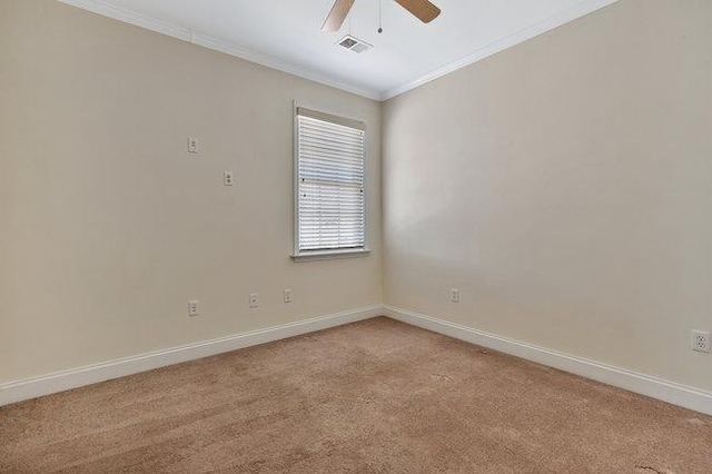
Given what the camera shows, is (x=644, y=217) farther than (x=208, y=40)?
No

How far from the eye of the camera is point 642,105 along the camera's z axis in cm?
225

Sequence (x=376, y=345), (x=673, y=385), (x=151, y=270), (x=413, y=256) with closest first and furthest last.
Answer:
1. (x=673, y=385)
2. (x=151, y=270)
3. (x=376, y=345)
4. (x=413, y=256)

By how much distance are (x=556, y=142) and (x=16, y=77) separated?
369cm

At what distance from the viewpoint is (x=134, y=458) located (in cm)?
165

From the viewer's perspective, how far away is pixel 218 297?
302 cm

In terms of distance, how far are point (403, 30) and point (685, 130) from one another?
2.01 metres

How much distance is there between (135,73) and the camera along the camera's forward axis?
102 inches

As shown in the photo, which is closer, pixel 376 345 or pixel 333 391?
pixel 333 391

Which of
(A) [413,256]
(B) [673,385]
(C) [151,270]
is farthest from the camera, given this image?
(A) [413,256]

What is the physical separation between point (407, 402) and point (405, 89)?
314cm

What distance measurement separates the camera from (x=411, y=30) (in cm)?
280

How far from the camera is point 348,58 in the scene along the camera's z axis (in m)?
3.26

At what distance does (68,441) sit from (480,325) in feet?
9.77

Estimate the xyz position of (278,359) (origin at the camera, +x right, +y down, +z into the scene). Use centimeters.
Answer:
(-63, 100, 286)

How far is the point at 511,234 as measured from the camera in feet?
9.80

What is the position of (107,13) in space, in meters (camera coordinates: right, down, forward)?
(-1.75, -1.57, 2.48)

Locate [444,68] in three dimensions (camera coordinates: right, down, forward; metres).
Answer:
(0.86, -1.65, 3.44)

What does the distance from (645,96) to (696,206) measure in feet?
2.48

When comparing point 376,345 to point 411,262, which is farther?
point 411,262

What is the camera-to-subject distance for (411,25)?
2721 millimetres

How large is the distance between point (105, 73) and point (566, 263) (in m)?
3.61

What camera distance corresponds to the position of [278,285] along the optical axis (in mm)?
3385
